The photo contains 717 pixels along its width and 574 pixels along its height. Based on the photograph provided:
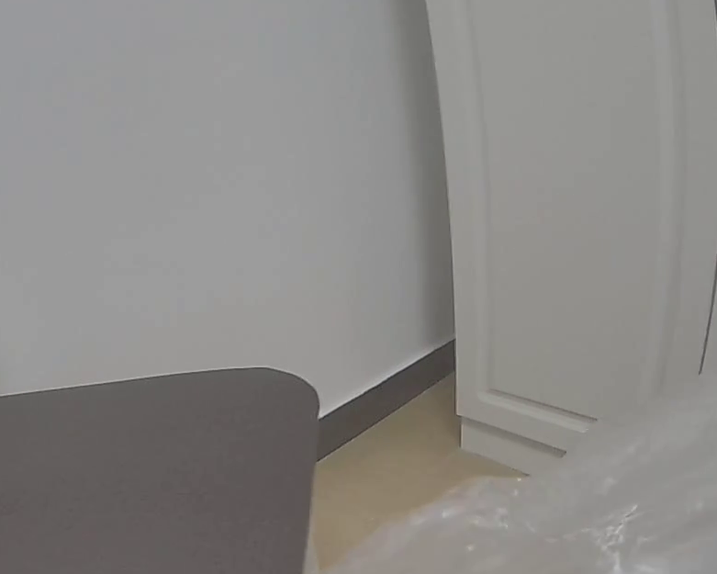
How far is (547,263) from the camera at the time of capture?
69.6 centimetres

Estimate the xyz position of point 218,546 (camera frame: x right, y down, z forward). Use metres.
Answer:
(-0.048, 0.091, 0.146)

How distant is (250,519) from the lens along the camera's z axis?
0.16m

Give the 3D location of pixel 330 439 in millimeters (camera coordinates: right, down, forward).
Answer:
(-52, 303, 915)

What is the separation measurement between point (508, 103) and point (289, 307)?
1.552ft

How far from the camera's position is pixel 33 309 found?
51.1 cm

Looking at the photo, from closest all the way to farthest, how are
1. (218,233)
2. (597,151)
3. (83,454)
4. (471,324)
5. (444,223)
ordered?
1. (83,454)
2. (597,151)
3. (218,233)
4. (471,324)
5. (444,223)

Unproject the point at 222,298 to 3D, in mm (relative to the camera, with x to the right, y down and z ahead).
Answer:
(-210, 15, 720)

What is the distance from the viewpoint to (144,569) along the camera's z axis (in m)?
0.13

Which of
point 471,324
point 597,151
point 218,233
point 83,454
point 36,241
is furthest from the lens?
point 471,324

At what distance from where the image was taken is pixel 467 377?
848mm

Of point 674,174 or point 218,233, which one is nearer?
point 674,174

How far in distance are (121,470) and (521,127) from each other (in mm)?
667

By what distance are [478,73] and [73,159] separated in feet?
1.87

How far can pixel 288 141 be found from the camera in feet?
2.59

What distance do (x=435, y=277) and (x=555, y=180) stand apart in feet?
1.65

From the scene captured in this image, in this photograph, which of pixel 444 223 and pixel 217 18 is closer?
pixel 217 18

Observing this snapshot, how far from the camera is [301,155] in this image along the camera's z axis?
31.91 inches

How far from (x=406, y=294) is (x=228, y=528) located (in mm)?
917

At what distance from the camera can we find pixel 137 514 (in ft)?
0.52

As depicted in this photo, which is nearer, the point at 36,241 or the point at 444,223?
the point at 36,241

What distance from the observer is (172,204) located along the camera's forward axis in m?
0.65
